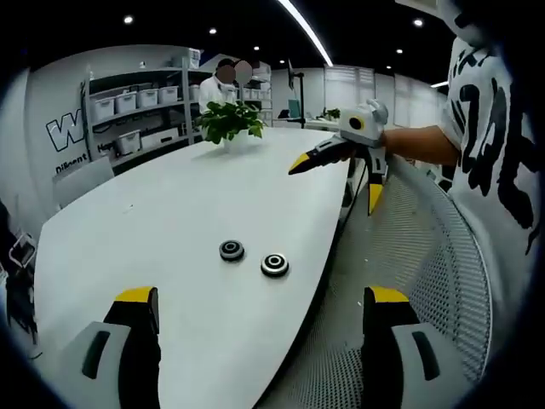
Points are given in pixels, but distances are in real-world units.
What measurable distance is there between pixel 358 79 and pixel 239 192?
5.578 metres

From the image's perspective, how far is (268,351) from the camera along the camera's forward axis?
6.54 inches

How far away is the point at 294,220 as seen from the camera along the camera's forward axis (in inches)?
15.74

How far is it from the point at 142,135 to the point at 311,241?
2787 mm

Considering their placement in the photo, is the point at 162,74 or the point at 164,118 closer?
the point at 162,74

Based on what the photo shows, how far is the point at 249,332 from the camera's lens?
0.190 m

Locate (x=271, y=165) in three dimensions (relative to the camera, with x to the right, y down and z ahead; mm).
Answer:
(16, -169, 730)

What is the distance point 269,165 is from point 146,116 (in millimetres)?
2608

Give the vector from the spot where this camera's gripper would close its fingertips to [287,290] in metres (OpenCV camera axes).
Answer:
(0.026, 0.066, 0.131)

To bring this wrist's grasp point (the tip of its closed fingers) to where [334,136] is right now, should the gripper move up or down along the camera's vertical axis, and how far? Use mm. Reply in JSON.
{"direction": "up", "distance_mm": 191}

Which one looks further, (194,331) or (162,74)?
(162,74)

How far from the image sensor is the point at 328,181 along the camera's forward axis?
57.9 cm

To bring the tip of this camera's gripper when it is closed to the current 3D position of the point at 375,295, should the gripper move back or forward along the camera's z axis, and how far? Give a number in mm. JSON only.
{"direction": "back", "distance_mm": 34}

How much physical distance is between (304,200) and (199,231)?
27.6 centimetres

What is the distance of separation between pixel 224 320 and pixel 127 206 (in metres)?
0.529

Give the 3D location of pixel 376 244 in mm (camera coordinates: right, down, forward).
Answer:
(158, 53, 222)

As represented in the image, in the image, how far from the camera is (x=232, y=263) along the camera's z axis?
29.5cm

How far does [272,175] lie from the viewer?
0.630 m

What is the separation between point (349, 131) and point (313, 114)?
5.426 metres

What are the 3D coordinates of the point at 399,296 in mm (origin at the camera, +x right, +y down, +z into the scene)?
(78, 53, 74)

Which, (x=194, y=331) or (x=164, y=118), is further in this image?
(x=164, y=118)

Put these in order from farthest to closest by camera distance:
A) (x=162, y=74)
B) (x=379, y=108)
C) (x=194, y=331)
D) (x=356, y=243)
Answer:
(x=162, y=74) → (x=356, y=243) → (x=379, y=108) → (x=194, y=331)

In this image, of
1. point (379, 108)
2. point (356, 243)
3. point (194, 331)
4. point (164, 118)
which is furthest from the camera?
point (164, 118)

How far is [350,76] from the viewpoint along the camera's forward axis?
382.0cm

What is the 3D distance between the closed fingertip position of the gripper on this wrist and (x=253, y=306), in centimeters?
13.8

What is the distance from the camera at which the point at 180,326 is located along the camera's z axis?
0.187 metres

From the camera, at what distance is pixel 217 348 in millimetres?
166
